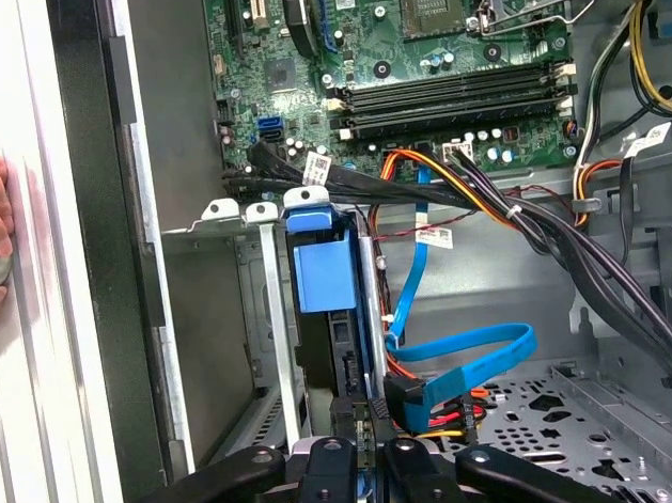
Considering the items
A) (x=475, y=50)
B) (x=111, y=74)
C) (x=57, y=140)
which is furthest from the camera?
(x=57, y=140)

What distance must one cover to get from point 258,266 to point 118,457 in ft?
0.589

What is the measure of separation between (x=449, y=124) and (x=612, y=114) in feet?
0.378

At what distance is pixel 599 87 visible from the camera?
0.280m

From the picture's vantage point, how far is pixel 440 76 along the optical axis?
11.47 inches

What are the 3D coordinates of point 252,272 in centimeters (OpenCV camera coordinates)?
(-6.3, 1.6, 32.2)

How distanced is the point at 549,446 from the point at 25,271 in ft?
1.313

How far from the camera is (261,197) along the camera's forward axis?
0.303m

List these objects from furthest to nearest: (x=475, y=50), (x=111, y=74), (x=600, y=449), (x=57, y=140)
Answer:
(x=57, y=140) → (x=475, y=50) → (x=600, y=449) → (x=111, y=74)

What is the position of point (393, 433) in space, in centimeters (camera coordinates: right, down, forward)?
(1.8, 5.6, 12.9)

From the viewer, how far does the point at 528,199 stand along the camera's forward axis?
299mm

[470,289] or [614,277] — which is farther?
[470,289]

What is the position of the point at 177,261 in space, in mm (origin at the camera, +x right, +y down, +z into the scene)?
(-82, 5, 219)

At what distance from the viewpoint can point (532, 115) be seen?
28.9cm

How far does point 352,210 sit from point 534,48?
0.209 metres

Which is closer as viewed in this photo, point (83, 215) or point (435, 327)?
point (83, 215)

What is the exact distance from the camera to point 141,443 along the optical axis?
0.512ft

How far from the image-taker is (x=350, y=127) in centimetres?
28.6

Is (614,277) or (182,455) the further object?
(614,277)

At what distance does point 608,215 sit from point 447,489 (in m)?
0.219

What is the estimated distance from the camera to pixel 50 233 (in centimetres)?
34.4

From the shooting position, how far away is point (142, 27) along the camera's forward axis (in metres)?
0.202

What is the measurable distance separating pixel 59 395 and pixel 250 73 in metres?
0.306
